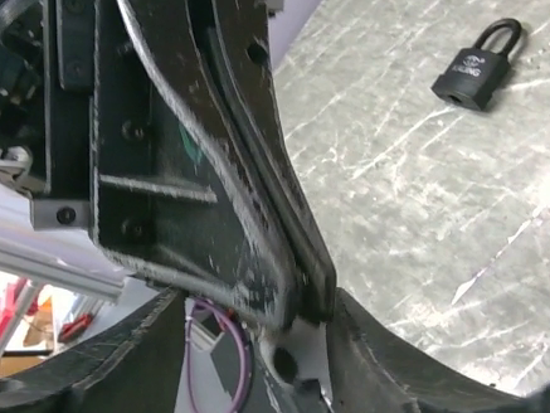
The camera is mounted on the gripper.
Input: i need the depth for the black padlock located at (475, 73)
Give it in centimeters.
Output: About 44.7 centimeters.
